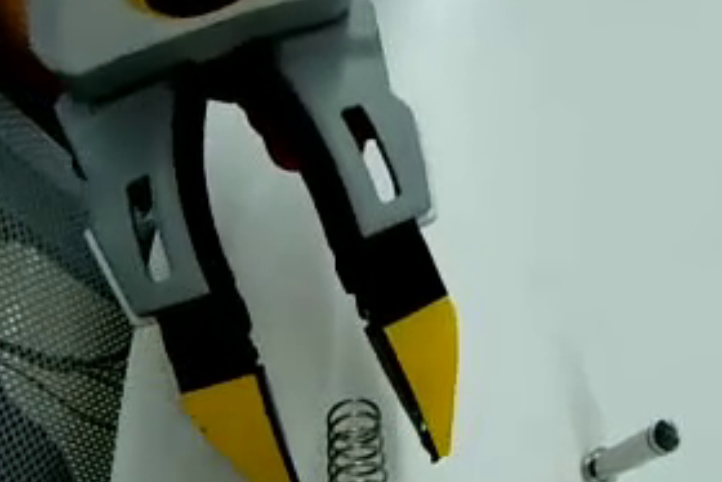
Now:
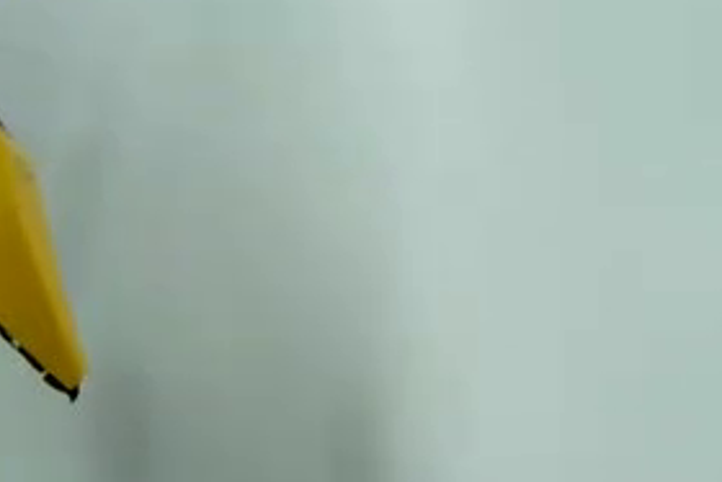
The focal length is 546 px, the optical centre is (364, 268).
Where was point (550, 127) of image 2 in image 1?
[661, 197]
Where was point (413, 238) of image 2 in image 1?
[596, 273]
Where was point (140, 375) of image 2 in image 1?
hidden
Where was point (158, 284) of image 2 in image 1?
hidden
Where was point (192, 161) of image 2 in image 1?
[435, 227]
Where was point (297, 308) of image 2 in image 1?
[533, 322]
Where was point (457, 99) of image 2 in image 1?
[601, 182]
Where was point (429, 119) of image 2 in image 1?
[587, 196]
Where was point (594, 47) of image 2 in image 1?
[676, 140]
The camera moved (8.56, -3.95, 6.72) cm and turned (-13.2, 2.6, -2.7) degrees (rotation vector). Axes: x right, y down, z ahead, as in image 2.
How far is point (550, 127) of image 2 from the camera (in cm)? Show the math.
In image 1: (661, 197)
Lens distortion: too large to triangulate
Depth by eye ≈ 19.5 cm
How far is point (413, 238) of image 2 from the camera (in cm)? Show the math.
In image 1: (596, 273)
Lens distortion: too large to triangulate
Depth by eye ≈ 17.9 cm
